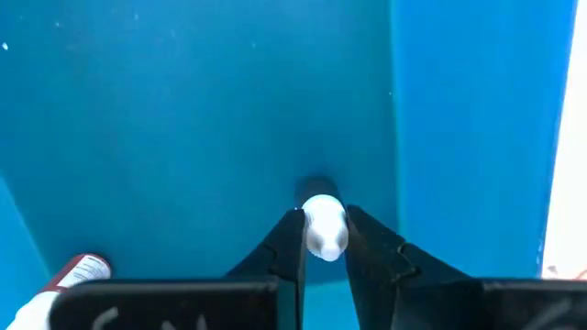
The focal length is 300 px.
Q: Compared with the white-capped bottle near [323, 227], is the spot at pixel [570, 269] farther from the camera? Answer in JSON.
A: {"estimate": true}
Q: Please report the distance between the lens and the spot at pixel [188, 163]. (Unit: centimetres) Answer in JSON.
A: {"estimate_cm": 12.3}
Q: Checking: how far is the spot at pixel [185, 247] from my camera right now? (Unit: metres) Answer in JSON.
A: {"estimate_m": 0.135}
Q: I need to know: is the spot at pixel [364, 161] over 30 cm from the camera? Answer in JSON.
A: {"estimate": false}
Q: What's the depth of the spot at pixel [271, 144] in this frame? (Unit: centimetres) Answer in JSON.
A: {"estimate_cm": 12.2}
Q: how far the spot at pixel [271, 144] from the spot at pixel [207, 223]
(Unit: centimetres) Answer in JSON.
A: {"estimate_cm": 4.6}
